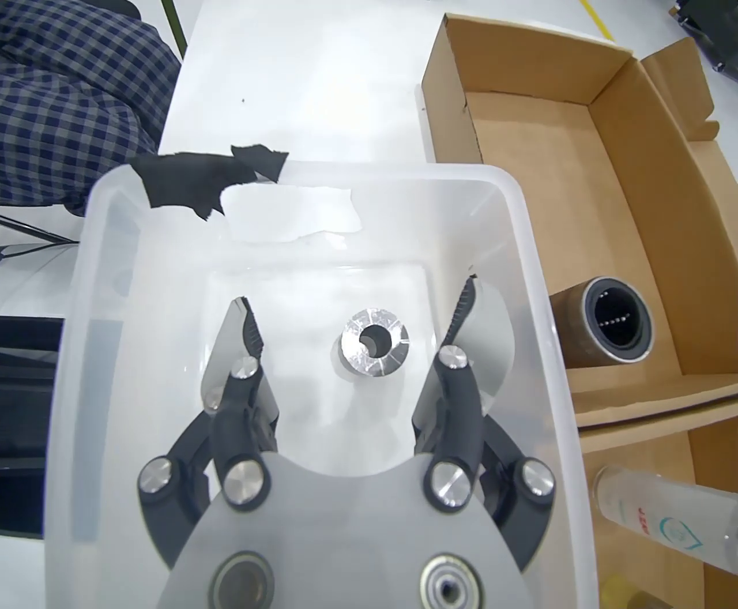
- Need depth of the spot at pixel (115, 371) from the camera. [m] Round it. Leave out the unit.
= 0.12
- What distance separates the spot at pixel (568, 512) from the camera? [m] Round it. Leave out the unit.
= 0.10
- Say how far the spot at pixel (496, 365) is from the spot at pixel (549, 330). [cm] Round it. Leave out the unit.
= 4
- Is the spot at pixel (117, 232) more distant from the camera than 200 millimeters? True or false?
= False
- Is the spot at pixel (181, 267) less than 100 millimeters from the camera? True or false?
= False
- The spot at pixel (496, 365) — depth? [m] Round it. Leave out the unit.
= 0.09
